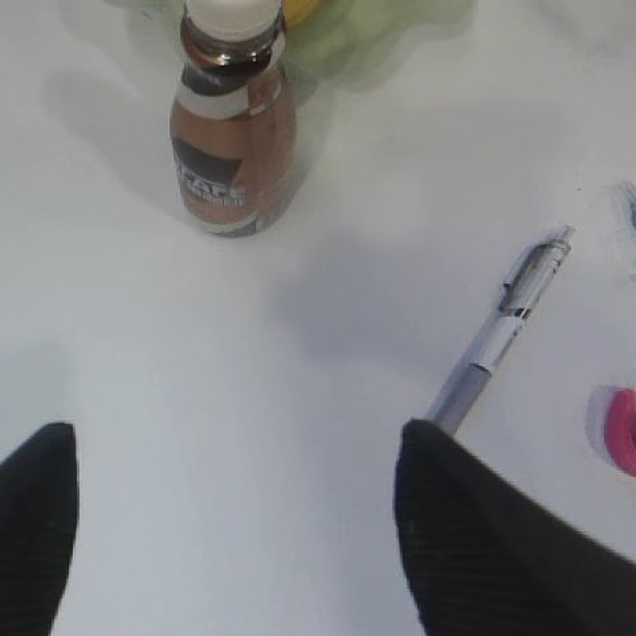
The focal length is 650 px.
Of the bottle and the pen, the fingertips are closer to the bottle.
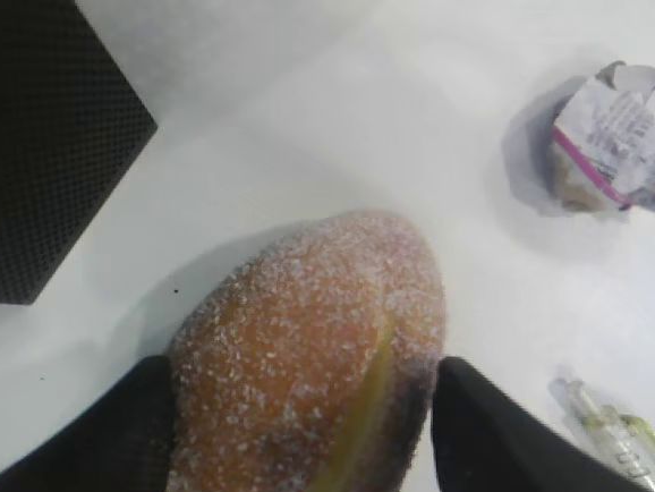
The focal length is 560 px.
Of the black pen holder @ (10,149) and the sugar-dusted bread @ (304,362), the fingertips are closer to the sugar-dusted bread.
